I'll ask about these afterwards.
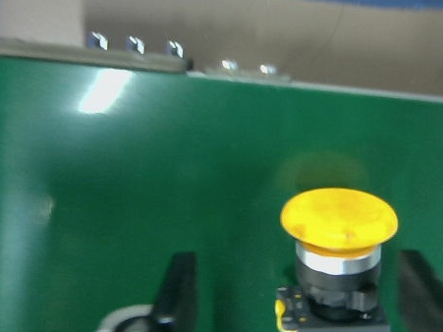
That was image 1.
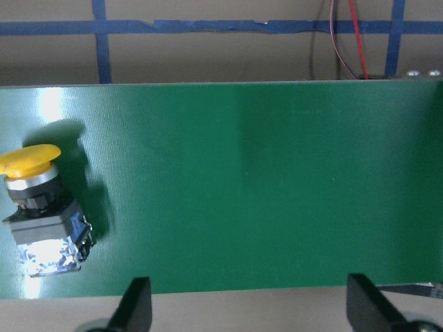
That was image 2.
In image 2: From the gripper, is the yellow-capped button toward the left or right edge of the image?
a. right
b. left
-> b. left
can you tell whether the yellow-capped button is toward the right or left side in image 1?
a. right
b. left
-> a. right
